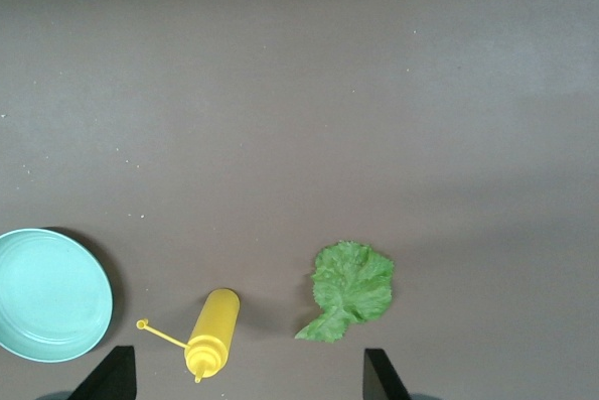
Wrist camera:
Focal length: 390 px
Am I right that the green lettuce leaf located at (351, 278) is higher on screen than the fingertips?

Yes.

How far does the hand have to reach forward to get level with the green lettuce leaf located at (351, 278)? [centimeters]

Estimated 36.8cm.

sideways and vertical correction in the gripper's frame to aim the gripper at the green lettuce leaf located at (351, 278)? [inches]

In the end effector's frame, pointing the fingers straight at the green lettuce leaf located at (351, 278) calls for a shift of 4.5in to the right and 2.8in down.

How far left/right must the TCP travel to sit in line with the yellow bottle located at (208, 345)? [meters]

0.062m to the left, roughly.

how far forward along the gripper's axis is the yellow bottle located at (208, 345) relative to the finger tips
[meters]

Around 0.240m forward.

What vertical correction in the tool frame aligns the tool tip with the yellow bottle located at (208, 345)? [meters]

The up/down offset of the yellow bottle located at (208, 345) from the tool axis, in the end effector's frame, is 0.107m down.

